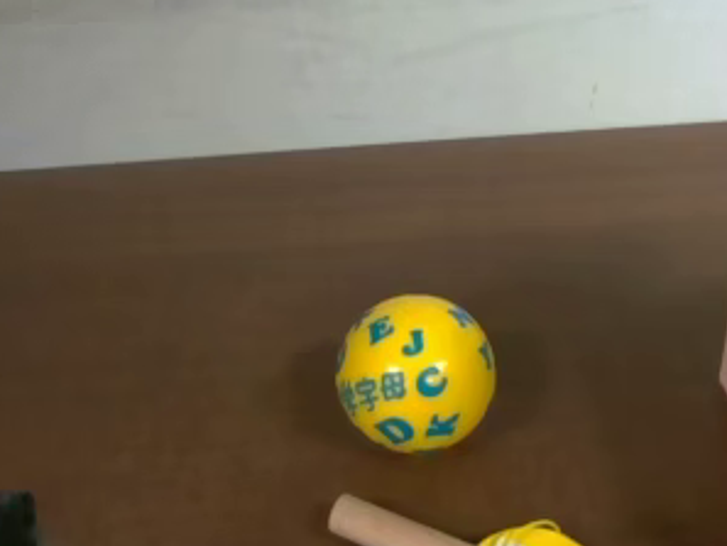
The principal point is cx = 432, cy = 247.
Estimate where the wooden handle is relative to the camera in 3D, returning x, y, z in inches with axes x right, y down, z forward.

-0.9, 4.0, 11.3

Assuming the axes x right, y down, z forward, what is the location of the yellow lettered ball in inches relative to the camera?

-0.3, 1.8, 12.6

